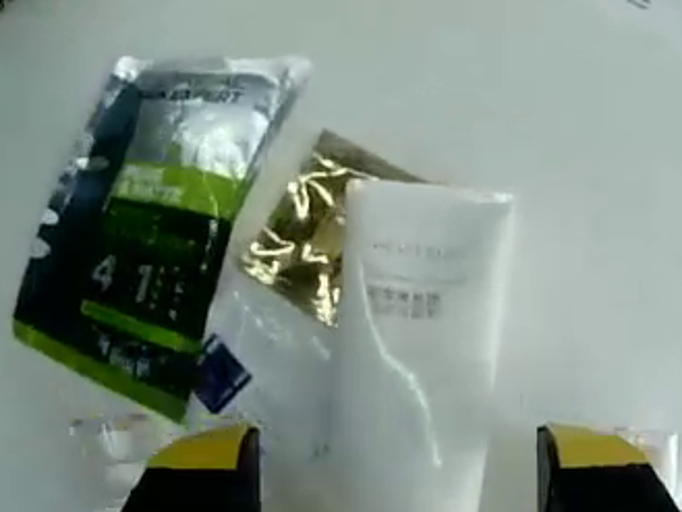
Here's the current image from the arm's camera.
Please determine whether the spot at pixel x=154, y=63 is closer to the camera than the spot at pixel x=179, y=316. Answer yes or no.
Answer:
no
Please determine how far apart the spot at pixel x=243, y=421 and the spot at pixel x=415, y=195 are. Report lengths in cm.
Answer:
10 cm
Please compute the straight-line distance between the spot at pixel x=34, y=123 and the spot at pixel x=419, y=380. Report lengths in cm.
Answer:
27 cm
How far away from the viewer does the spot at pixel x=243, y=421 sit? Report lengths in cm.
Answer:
15 cm
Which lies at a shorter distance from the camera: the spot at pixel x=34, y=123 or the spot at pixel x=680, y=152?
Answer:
the spot at pixel x=680, y=152
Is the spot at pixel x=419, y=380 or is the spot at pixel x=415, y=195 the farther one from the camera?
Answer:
the spot at pixel x=415, y=195
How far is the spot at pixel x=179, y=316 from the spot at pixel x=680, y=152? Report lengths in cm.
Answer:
23 cm
